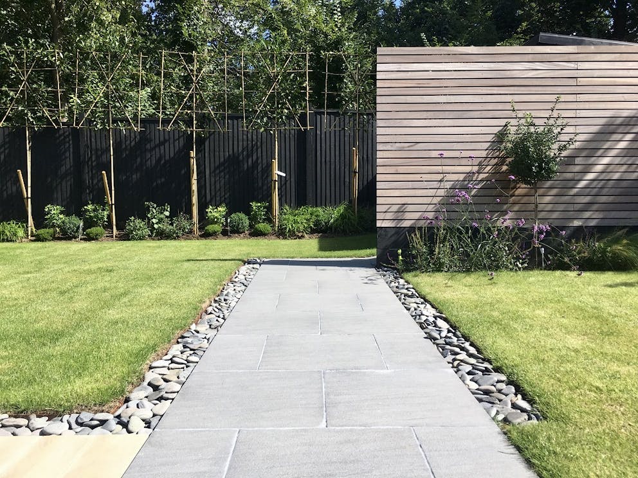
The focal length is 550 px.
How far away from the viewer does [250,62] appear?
13070mm

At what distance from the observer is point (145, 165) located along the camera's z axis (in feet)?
38.1

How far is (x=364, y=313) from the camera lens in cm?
485

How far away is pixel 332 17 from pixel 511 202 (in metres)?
16.8

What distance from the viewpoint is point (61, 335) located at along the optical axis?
3939mm

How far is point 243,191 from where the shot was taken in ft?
38.4

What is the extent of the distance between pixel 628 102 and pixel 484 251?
2.74m

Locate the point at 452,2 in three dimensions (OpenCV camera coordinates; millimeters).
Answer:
(4872, -8629, 19906)

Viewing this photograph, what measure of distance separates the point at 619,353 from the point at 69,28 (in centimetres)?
1614

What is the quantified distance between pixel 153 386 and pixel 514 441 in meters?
1.91

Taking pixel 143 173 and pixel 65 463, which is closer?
pixel 65 463

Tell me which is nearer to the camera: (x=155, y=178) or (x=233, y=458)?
(x=233, y=458)

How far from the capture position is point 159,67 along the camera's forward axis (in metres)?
14.6

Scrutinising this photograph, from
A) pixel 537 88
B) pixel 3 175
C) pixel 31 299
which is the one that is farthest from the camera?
pixel 3 175

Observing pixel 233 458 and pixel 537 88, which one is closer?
pixel 233 458

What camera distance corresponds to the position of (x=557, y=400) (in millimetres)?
2715

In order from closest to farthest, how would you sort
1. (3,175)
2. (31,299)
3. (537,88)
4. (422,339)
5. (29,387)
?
(29,387) → (422,339) → (31,299) → (537,88) → (3,175)

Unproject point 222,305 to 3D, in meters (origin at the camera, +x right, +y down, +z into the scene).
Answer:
(-0.91, 0.63, 5.15)

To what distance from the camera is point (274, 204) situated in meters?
11.3

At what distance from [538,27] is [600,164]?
14.4m

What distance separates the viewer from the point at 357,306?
515 centimetres

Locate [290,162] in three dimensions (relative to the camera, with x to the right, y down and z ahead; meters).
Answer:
(-0.62, -1.64, 11.74)

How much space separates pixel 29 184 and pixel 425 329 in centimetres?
937
